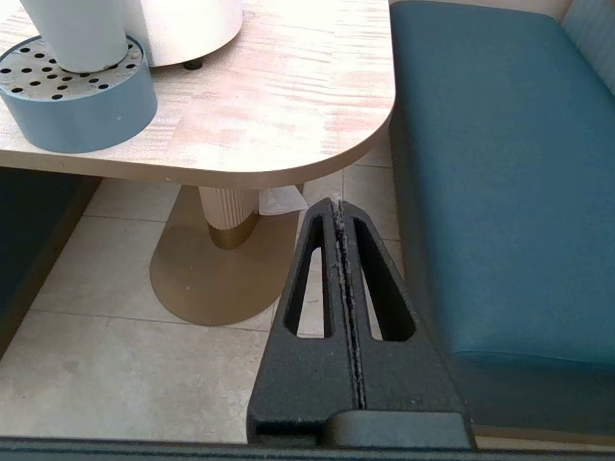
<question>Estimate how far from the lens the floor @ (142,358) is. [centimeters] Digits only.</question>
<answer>96.5</answer>
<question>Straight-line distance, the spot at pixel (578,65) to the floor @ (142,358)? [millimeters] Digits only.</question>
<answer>1286</answer>
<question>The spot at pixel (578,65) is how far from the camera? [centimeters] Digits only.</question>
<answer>104.0</answer>
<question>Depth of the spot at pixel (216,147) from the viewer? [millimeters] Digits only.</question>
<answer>350</answer>
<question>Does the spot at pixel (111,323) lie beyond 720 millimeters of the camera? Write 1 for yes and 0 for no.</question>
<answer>1</answer>
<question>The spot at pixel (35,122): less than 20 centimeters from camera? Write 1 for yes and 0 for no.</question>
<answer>0</answer>
